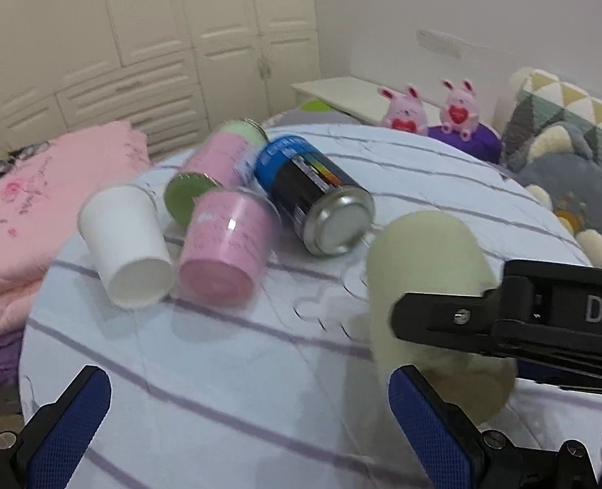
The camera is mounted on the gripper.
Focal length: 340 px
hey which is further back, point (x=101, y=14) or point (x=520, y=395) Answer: point (x=101, y=14)
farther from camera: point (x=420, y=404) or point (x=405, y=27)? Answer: point (x=405, y=27)
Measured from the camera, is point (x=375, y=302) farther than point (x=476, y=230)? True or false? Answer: false
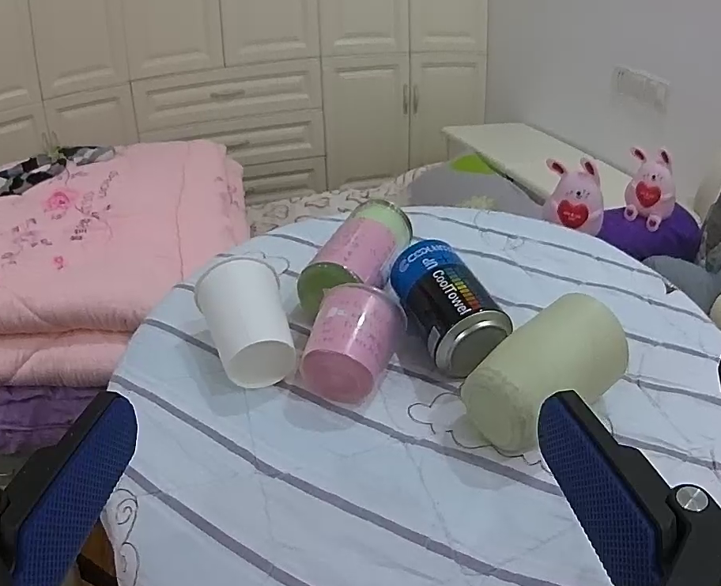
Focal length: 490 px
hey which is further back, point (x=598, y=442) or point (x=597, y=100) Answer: point (x=597, y=100)
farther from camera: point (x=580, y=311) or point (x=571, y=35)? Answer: point (x=571, y=35)
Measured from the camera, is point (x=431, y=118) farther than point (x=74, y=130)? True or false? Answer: true
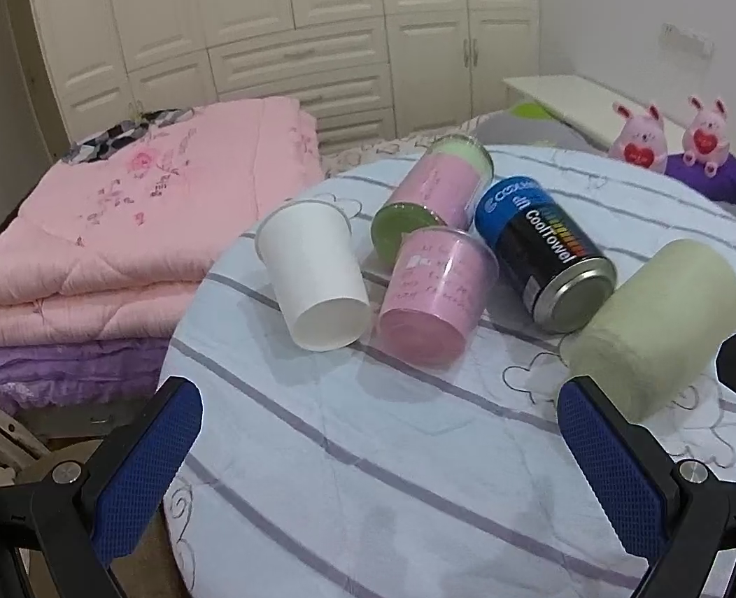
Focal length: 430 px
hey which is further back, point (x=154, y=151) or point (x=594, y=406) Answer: point (x=154, y=151)
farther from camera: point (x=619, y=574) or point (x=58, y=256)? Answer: point (x=58, y=256)
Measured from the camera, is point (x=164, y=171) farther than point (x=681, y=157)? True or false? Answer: true
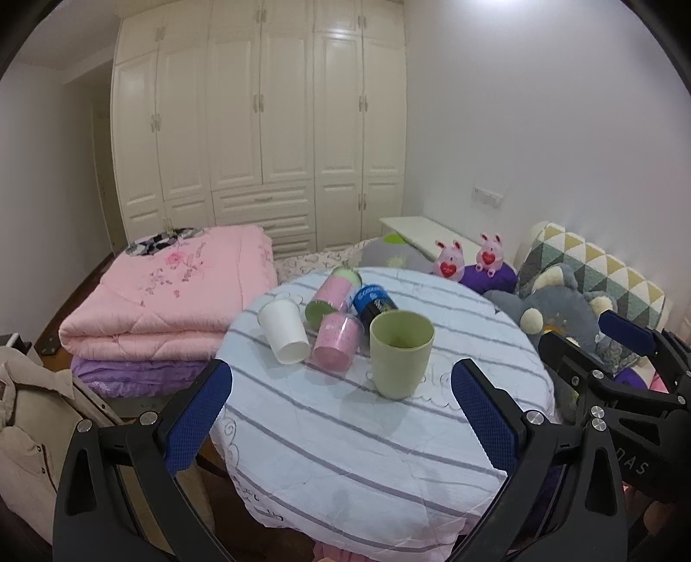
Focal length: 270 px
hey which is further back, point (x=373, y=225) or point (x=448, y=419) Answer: point (x=373, y=225)
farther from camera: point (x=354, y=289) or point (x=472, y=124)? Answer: point (x=472, y=124)
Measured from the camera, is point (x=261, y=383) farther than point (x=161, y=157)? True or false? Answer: false
